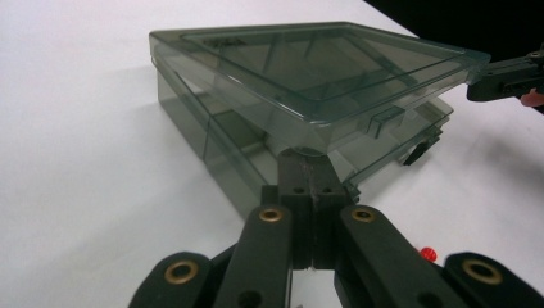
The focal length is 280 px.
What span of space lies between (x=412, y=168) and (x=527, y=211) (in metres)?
0.110

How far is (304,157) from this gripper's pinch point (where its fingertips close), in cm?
2.2

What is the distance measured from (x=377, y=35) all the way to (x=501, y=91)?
0.106m

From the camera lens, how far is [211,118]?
0.133 m

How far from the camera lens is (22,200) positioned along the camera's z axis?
125 millimetres

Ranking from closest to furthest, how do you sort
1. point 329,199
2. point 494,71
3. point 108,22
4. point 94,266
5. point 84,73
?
1. point 329,199
2. point 94,266
3. point 84,73
4. point 494,71
5. point 108,22

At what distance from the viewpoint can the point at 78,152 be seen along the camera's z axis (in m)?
0.149

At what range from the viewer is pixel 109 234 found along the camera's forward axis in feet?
0.416

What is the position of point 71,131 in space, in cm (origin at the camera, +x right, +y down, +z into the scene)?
(-11.3, -1.3, 15.5)

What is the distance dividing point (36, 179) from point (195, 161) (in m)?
0.076

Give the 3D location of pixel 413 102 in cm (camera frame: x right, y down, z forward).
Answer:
(6.2, -2.3, 12.2)

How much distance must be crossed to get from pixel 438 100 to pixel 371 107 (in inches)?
6.82

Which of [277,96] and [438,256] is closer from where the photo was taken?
[277,96]

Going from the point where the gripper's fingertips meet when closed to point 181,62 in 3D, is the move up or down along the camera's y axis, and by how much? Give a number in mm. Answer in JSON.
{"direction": "up", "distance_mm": 54}

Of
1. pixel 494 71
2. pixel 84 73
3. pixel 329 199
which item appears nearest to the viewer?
pixel 329 199

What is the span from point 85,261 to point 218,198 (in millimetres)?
66

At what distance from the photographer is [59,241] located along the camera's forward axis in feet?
0.390

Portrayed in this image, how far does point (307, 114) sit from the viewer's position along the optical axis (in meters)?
0.088

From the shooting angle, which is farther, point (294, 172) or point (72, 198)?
point (72, 198)

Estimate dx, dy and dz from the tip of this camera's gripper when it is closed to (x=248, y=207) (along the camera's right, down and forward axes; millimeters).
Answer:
(-22, 19, 26)

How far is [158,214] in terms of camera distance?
0.139 meters

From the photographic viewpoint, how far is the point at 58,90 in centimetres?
17.1

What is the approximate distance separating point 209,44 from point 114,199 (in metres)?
0.104

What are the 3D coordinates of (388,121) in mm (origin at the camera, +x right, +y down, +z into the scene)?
(41, -12, 99)

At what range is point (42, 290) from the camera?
0.350ft

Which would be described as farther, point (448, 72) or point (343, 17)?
point (343, 17)

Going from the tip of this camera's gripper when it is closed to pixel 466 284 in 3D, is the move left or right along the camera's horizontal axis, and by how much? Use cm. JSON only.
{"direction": "right", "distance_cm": 2.6}
